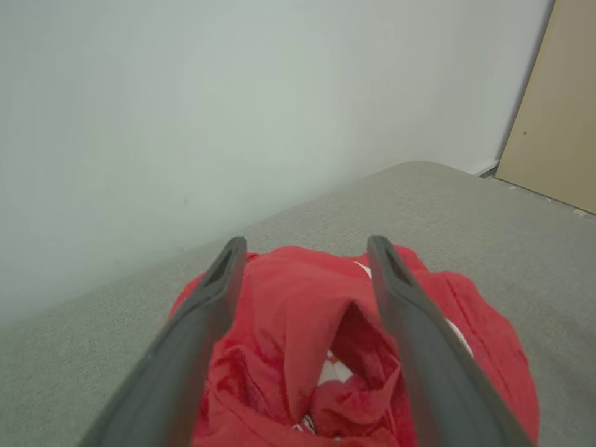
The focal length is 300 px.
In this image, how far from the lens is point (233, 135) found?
1.699 feet

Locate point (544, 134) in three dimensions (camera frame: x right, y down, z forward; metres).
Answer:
(0.933, -0.339, 1.108)

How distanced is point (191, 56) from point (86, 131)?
0.17m

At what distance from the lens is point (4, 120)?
33.7 cm

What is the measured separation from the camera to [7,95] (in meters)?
0.33

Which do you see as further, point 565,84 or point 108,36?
point 565,84

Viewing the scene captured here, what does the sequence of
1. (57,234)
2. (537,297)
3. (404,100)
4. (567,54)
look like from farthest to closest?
(567,54)
(404,100)
(57,234)
(537,297)

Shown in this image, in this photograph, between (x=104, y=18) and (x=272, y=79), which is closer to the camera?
(x=104, y=18)

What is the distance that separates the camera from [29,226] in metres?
0.39

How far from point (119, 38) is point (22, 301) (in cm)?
38.3

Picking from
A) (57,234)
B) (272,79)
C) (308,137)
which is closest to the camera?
(57,234)

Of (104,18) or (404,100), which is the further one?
(404,100)

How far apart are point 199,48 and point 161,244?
312 mm

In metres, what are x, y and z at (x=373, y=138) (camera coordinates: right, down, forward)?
(0.181, -0.202, 0.728)

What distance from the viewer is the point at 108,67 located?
0.38m

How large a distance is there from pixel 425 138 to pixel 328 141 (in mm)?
371

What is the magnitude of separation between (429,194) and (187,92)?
1.381 ft

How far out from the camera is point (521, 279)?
13.42 inches

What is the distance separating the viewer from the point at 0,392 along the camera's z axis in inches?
8.74

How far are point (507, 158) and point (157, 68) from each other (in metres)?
1.36

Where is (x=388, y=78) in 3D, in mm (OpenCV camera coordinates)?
(199, -319, 670)

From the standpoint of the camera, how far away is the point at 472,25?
75.8cm

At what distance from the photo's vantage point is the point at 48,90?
35.2cm
